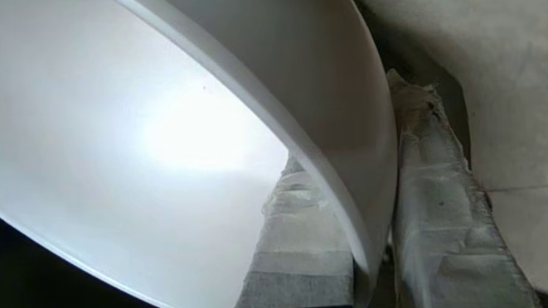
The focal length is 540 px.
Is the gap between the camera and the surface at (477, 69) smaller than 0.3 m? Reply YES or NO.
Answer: NO.
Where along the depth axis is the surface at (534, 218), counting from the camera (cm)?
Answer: 73.7 cm.
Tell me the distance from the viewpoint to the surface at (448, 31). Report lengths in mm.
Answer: 659 mm.
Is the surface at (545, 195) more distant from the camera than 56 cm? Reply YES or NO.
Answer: YES.
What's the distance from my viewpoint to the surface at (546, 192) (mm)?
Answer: 709 mm.
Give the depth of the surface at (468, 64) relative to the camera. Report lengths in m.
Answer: 0.670 m.
